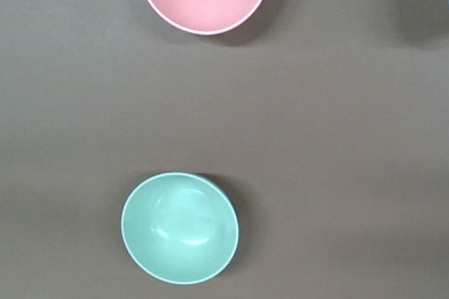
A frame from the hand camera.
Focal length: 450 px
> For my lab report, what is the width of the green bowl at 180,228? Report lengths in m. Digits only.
0.136
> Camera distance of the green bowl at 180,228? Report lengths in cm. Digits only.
55.6
